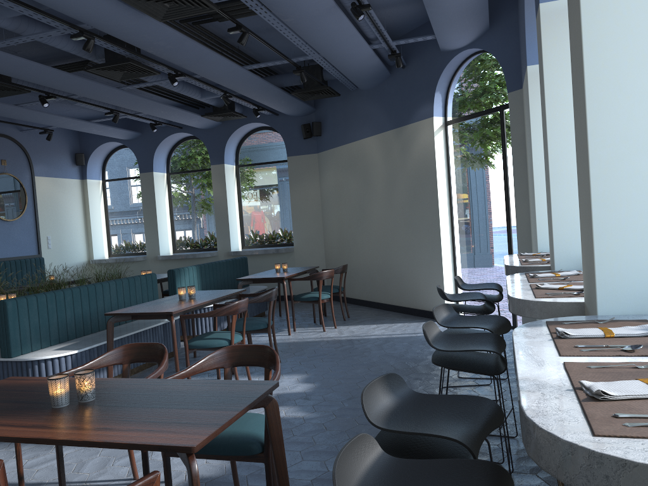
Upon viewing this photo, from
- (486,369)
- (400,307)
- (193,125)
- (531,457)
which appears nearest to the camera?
(531,457)

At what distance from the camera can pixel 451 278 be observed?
744 centimetres

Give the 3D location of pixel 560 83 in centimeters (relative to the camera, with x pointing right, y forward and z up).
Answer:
(148, 351, 100)

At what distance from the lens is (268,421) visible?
92.1 inches

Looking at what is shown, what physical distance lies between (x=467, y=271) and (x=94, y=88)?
18.0 ft

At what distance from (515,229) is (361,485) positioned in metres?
5.59

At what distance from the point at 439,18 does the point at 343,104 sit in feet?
11.9

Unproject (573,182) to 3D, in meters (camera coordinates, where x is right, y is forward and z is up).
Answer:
(1.57, 3.52, 0.38)

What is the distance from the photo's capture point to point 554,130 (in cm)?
354

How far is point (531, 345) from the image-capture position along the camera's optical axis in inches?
65.7

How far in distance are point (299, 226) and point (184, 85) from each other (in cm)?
325

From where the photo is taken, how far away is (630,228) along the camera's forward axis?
1.99m

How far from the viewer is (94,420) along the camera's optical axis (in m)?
2.03

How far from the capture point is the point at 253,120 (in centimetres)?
1057

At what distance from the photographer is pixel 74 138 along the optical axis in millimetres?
11645

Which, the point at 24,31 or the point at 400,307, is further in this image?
the point at 400,307

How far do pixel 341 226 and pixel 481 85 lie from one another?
3687mm

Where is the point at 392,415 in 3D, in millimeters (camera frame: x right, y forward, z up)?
(229, 1891, -581)

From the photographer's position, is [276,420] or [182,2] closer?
[276,420]

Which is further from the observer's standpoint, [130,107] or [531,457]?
[130,107]

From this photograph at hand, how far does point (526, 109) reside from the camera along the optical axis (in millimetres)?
5536

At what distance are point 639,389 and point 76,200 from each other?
39.3 feet

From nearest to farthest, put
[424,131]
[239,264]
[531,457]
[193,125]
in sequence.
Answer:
[531,457]
[424,131]
[239,264]
[193,125]
